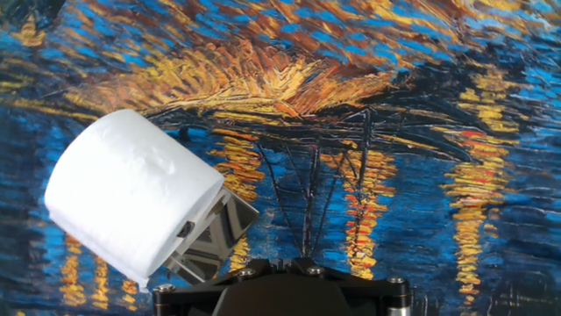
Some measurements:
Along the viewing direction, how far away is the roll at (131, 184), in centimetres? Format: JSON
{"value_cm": 32.0}

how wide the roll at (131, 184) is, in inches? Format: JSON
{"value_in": 4.3}

